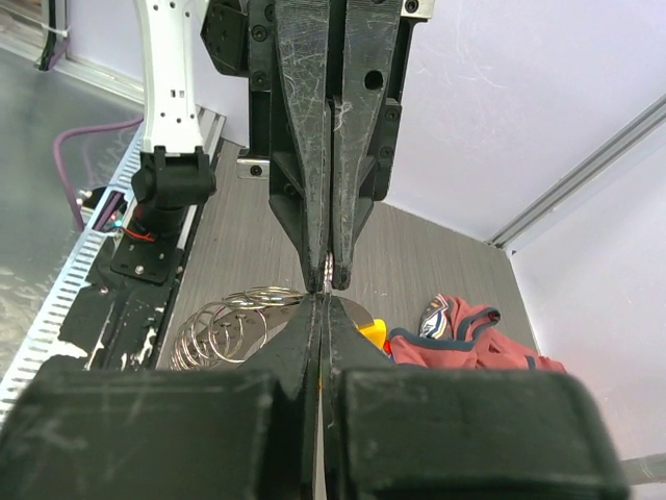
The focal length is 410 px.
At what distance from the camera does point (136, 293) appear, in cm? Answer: 52.3
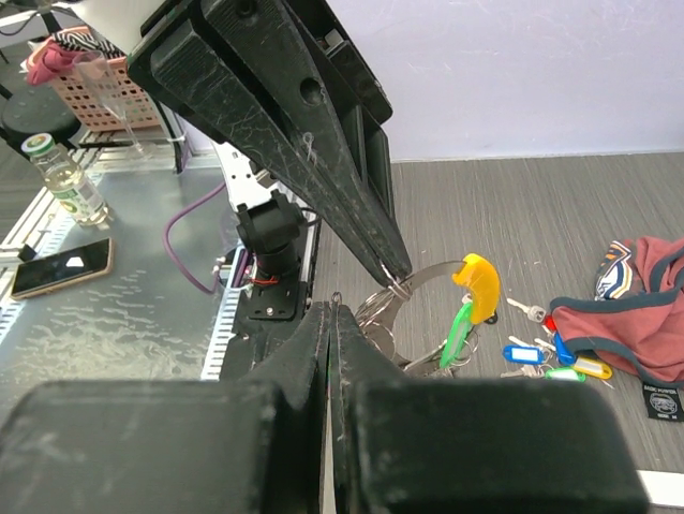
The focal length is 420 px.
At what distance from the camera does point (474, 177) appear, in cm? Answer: 75.7
